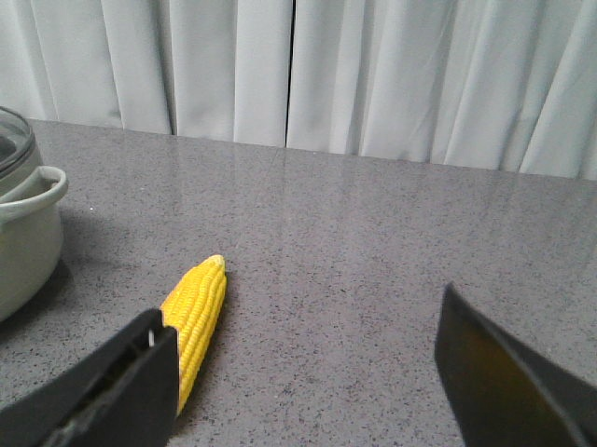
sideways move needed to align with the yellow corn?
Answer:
left: 8.8 centimeters
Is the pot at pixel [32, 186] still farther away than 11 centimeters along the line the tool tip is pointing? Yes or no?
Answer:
yes
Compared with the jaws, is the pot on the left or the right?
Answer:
left
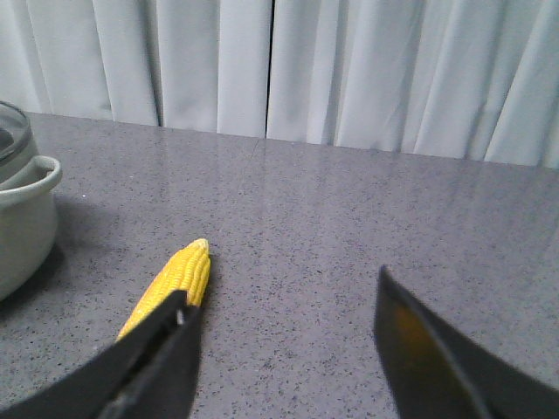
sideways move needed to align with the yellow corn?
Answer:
left: 8.7 centimeters
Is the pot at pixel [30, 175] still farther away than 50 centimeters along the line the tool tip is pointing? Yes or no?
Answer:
no
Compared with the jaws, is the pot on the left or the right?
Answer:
left
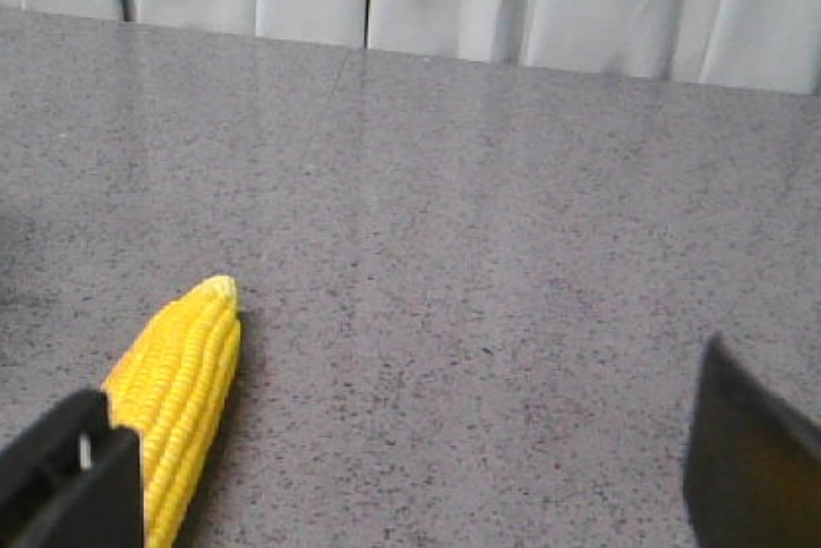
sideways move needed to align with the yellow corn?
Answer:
left: 8.9 centimeters
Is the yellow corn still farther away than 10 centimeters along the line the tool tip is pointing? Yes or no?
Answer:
yes
